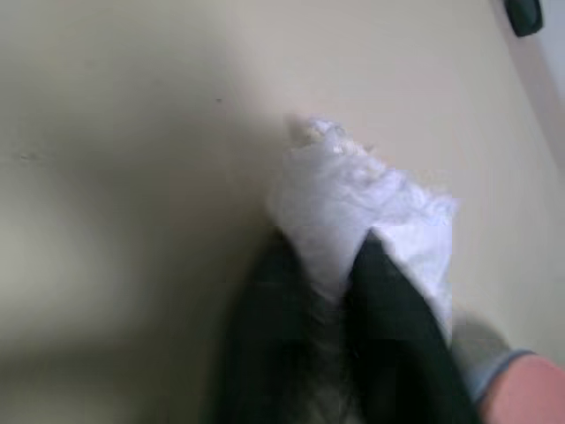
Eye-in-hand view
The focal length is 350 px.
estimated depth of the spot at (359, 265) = 6.6 centimetres
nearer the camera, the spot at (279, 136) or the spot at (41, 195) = The spot at (41, 195)
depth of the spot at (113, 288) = 7.5 centimetres
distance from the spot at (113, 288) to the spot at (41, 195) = 2.4 centimetres
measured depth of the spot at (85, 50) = 8.2 centimetres
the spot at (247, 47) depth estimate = 11.7 centimetres
